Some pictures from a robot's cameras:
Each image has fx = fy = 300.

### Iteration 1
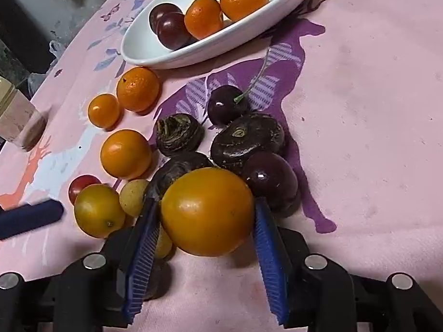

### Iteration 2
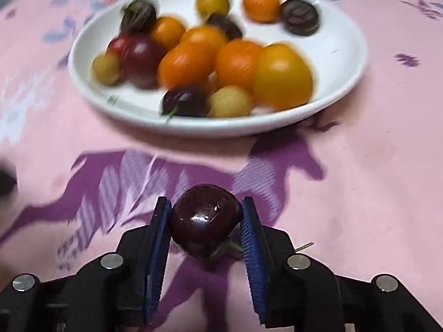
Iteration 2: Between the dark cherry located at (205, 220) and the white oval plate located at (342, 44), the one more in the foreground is the dark cherry.
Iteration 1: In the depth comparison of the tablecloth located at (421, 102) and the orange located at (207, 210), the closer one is the orange.
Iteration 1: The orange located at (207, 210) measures 0.04 meters across.
